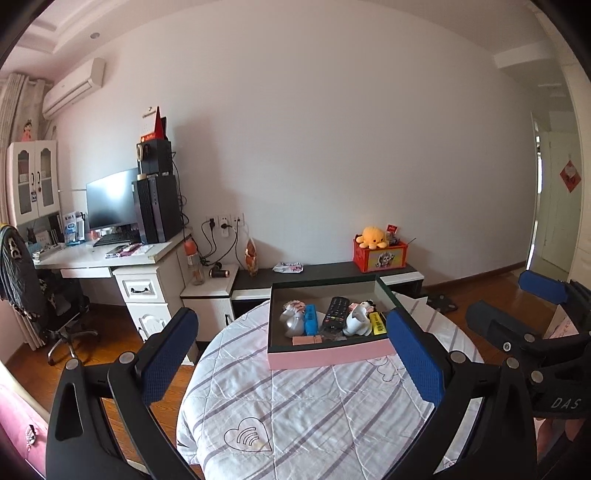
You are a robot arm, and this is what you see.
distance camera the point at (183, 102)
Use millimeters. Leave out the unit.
1211
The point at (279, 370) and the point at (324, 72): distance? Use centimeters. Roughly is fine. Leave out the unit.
165
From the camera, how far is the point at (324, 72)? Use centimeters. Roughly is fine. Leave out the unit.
122
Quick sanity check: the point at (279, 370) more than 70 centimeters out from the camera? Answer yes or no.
No.
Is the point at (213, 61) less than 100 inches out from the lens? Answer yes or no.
Yes.
